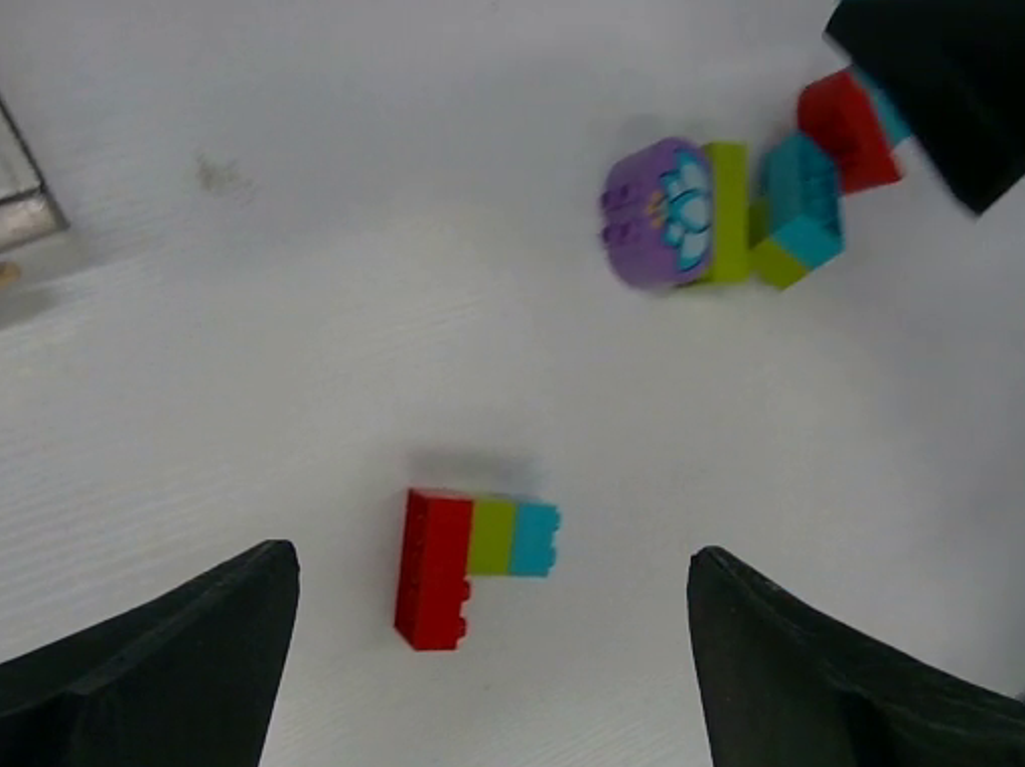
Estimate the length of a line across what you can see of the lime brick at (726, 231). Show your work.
True size ≈ 6.1 cm
Edge pixels: (724, 282), (730, 143)
Size in the image = √((730 - 724)² + (282 - 143)²) = 139 px
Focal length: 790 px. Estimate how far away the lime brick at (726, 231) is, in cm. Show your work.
Distance = focal length × true size / size in the image = 790 × 6.1 / 139 = 34.7 cm
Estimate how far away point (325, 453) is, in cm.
32.3
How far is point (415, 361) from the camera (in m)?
0.33
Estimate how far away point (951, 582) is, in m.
0.49
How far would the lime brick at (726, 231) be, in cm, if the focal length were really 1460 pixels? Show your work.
Distance = focal length × true size / size in the image = 1460 × 6.1 / 139 = 64.1 cm
